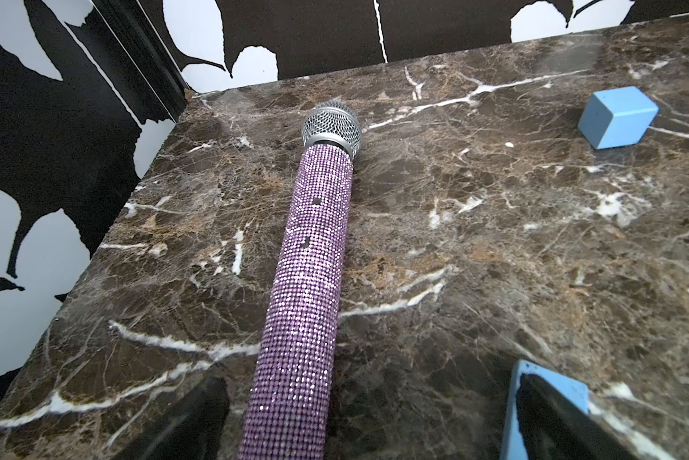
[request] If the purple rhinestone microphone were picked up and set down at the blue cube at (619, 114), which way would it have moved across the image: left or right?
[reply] right
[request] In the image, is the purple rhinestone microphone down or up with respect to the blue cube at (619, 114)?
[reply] down
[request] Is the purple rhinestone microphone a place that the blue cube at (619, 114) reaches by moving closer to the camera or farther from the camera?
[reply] closer
